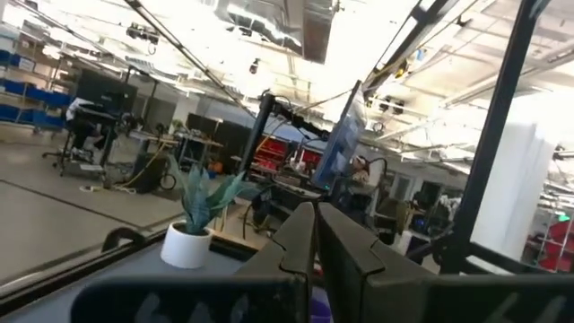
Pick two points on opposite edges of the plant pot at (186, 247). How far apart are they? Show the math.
Real size ≈ 9.8 cm
Edge pixels: (164, 240), (207, 251)
Apparent size = √((207 − 164)² + (251 − 240)²) = 44 px
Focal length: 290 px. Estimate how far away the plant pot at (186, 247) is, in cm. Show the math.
Depth = focal length × real size / apparent size = 290 × 9.8 / 44 = 64.6 cm
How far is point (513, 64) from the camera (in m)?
0.729
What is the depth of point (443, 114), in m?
4.595
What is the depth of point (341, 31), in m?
3.422
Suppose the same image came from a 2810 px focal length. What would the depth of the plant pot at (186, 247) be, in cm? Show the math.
Depth = focal length × real size / apparent size = 2810 × 9.8 / 44 = 625.9 cm
